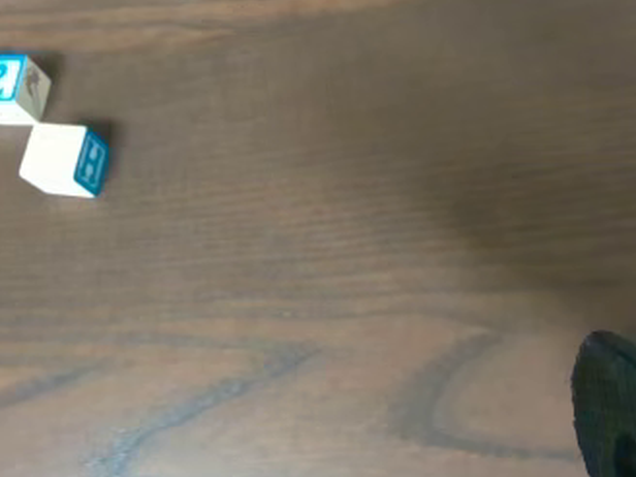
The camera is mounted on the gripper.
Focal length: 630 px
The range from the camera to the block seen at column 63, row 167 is 316 millimetres.
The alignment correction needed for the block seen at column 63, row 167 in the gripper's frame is 99 millimetres to the left and 67 millimetres down.
